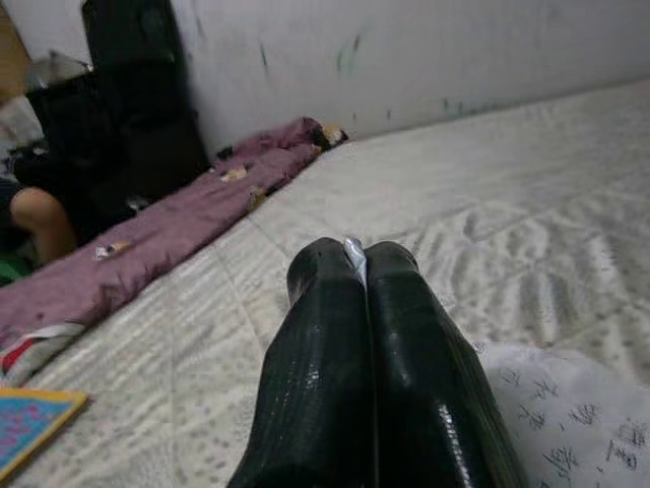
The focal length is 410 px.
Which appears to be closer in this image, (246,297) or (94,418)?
(94,418)

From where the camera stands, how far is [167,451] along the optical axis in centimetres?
33.4

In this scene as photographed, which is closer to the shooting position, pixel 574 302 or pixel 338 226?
pixel 574 302

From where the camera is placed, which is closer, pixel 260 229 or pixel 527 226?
pixel 527 226

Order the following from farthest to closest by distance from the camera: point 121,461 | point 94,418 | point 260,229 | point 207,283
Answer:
point 260,229 > point 207,283 > point 94,418 > point 121,461

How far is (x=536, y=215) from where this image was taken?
527 mm

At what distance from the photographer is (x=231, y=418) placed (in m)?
0.346

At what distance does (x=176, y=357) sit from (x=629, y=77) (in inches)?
47.94

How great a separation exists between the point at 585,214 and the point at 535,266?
0.136 metres

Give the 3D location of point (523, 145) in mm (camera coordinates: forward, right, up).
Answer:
(810, 394, 187)

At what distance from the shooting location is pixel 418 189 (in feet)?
2.442

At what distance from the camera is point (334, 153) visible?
1.301 metres

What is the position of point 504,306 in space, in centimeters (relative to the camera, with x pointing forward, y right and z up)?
(37.9, 16.6, -6.1)

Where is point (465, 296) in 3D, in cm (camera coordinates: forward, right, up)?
(40.9, 14.1, -5.6)

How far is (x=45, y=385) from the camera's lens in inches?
19.67

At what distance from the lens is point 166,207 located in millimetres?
1151

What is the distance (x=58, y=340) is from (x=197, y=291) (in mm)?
194

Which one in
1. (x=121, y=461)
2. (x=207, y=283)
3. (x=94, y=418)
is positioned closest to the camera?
(x=121, y=461)

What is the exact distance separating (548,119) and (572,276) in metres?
0.662

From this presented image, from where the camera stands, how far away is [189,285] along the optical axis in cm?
65.3

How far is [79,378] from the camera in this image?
1.608ft

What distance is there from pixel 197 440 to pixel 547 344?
29.1 centimetres

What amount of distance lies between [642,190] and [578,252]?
0.570 ft
